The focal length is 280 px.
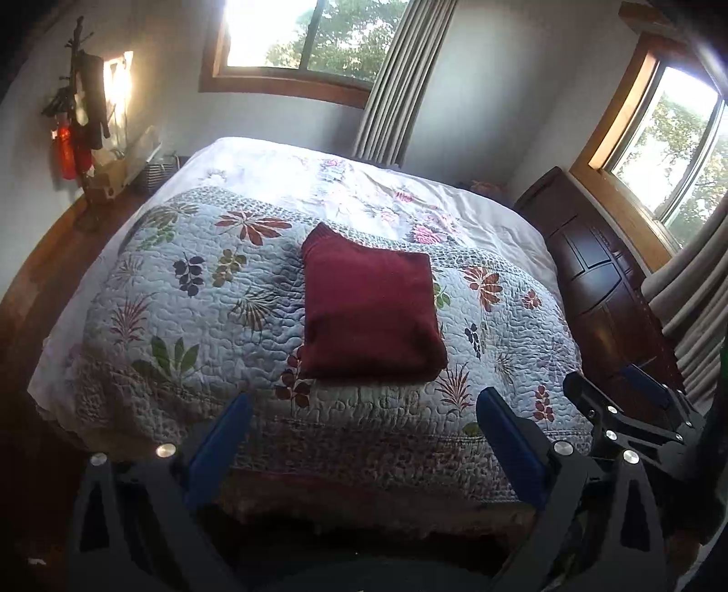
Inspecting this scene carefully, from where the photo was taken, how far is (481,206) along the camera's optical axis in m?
1.31

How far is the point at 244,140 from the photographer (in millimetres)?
1342

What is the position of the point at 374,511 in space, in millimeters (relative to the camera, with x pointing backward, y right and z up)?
(-534, 24, -477)

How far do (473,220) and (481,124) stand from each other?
1.05m

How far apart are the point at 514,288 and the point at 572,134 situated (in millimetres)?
1538

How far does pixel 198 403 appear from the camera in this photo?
1.283 ft

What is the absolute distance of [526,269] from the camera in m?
1.09

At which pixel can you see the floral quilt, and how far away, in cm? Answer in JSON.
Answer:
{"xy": [196, 313], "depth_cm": 42.9}

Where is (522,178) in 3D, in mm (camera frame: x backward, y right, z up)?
(-1776, 1246, 1028)

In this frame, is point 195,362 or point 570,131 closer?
point 195,362

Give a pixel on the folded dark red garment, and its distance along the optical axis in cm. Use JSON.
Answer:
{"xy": [371, 313], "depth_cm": 43.7}

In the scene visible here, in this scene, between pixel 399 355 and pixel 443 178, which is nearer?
pixel 399 355

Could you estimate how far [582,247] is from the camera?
3.559 ft

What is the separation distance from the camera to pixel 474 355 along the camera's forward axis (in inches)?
22.10

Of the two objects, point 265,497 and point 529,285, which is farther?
point 529,285

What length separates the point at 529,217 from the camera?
4.833ft

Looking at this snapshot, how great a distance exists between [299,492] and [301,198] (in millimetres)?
1043

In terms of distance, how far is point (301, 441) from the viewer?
0.43 m

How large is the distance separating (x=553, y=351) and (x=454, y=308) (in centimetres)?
36.3
